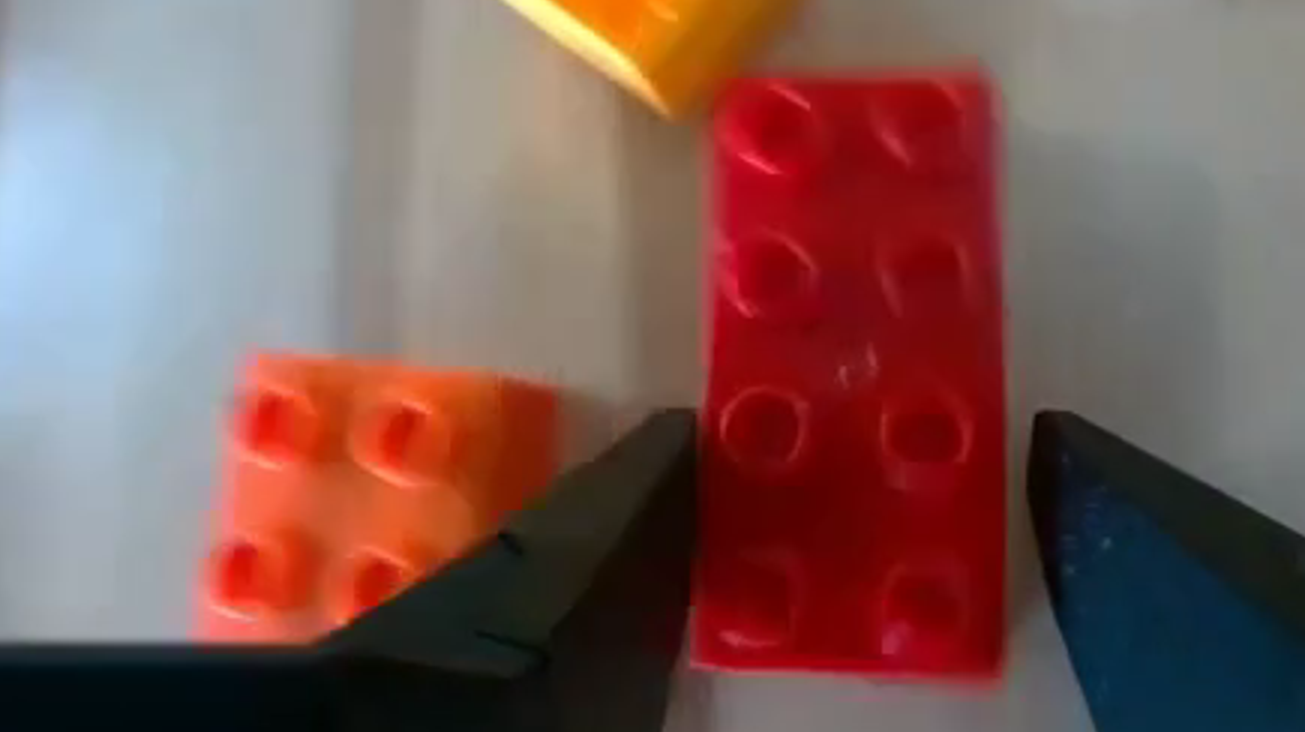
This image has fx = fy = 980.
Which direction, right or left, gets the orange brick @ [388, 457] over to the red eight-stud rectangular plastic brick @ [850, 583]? Right.
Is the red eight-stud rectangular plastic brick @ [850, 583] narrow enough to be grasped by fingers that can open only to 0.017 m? No.
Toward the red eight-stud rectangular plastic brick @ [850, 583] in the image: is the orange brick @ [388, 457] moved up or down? Down.
